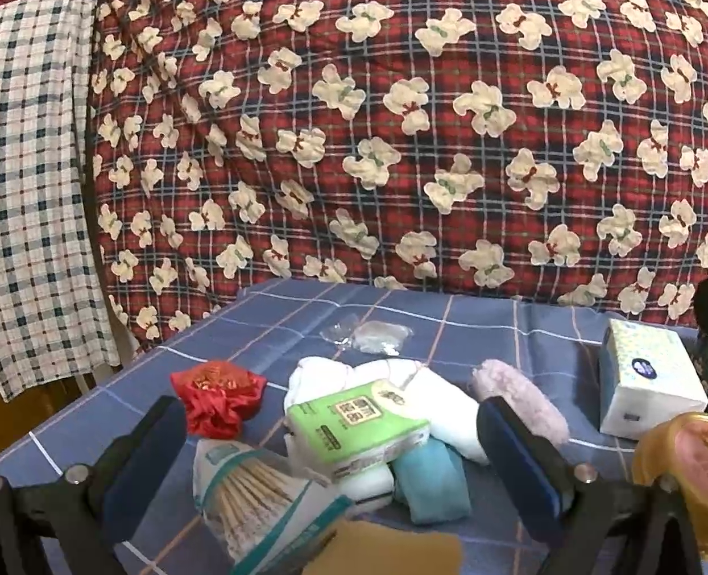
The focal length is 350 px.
The distance between the lens and the point at (331, 13) is 38 centimeters.
The point at (152, 428) sits 8 centimeters from the camera.
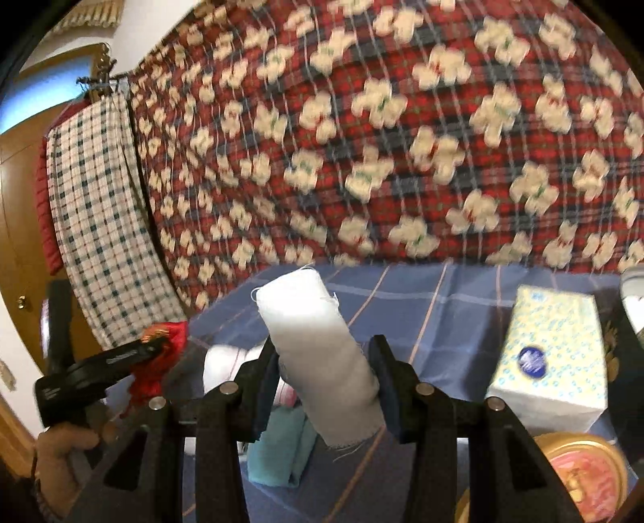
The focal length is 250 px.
The distance between the lens and the point at (258, 166) is 41 centimeters.
The point at (398, 86) sits 24 centimeters from the camera.
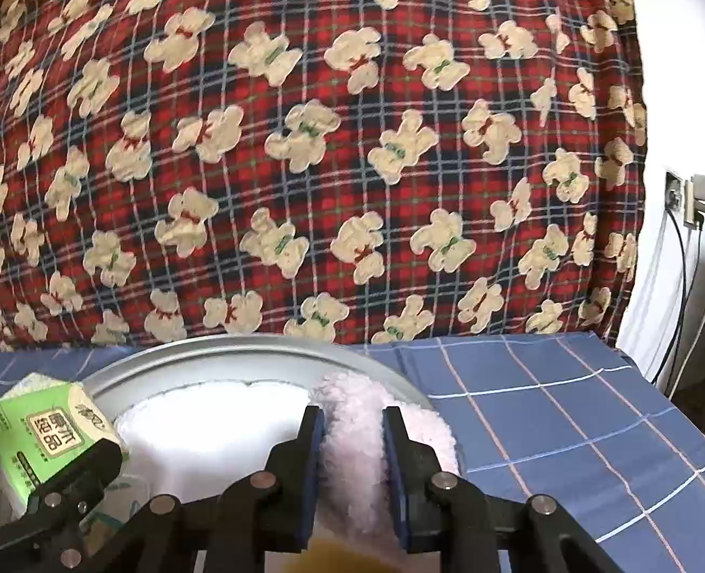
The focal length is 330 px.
The distance between the lens and the point at (324, 203) is 34 centimeters.
The point at (132, 479) sits 16 centimeters from the camera.
